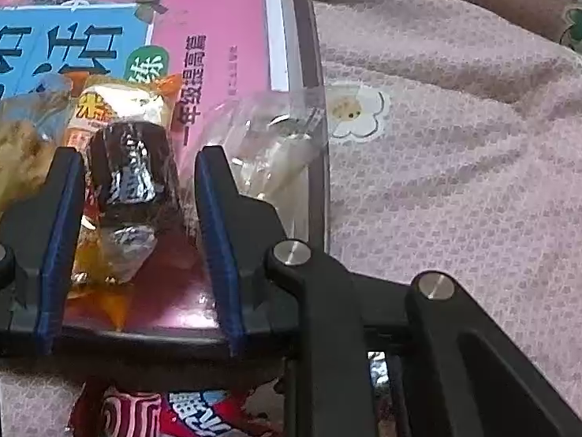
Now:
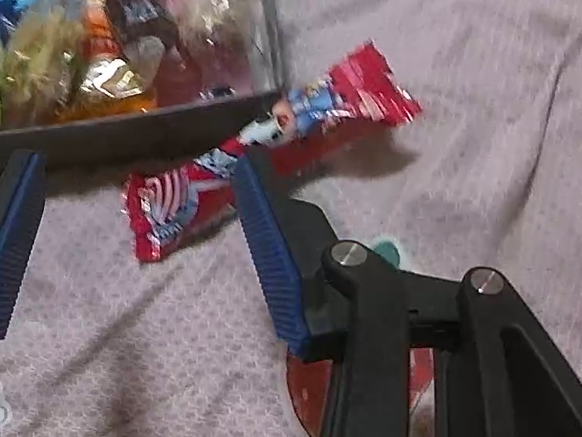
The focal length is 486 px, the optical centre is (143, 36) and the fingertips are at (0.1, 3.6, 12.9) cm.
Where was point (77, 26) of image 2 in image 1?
[46, 163]
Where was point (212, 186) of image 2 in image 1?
out of view
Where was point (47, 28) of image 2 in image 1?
[4, 156]
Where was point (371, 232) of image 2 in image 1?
out of view
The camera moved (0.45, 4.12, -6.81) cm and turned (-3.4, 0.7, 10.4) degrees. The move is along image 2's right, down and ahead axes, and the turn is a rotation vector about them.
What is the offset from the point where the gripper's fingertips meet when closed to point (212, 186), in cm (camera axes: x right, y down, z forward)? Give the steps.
Match in image 1: out of view, so can't triangulate
Depth by eye ≈ 16.4 cm
Right of the camera ≈ 2.4 cm
Down from the camera ≈ 5.3 cm
From the fingertips = (right, down, depth) − fingertips = (2.4, 5.3, 16.4) − (0.1, 3.6, 12.9) = (2.3, 1.7, 3.5) cm
Between the fingers? no
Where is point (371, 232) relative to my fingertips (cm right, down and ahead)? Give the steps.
Match in image 1: out of view, so can't triangulate
Depth by eye ≈ 12.8 cm
Right of the camera ≈ 7.0 cm
Down from the camera ≈ 6.0 cm
From the fingertips = (right, down, depth) − fingertips = (7.0, 6.0, 12.8) − (0.1, 3.6, 12.9) = (6.9, 2.4, -0.1) cm
Between the fingers? no
